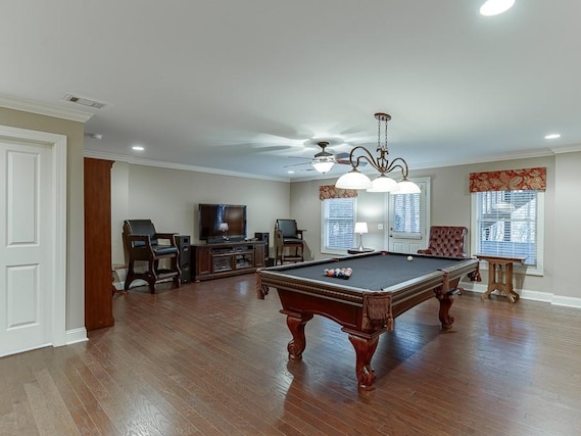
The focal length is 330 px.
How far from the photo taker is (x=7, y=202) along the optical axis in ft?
10.7

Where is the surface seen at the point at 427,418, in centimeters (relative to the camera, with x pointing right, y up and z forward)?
(93, -135, 220)

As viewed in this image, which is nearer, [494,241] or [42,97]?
[42,97]

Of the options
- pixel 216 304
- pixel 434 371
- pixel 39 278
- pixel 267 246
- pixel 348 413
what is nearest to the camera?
pixel 348 413

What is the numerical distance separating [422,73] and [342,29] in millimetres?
919

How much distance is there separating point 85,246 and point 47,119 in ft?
4.65

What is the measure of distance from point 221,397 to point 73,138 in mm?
3005

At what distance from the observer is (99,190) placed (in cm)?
393

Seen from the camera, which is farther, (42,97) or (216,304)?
(216,304)

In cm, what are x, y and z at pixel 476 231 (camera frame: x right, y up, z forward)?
(340, -24, 592)

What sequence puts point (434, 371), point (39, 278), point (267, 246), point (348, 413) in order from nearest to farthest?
point (348, 413), point (434, 371), point (39, 278), point (267, 246)

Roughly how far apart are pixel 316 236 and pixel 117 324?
5.38 meters

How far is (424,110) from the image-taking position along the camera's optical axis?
340cm

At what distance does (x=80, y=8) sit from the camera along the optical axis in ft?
5.87

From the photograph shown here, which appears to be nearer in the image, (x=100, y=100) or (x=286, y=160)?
(x=100, y=100)

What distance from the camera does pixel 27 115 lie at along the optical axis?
3236mm

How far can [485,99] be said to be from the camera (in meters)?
3.07

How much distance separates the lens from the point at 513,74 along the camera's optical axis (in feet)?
8.23

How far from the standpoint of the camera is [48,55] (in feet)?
7.64

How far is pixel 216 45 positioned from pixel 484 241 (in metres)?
5.69

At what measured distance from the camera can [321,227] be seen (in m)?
8.48

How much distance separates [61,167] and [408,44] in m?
3.43

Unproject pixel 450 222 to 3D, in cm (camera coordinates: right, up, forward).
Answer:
(309, -8, 624)
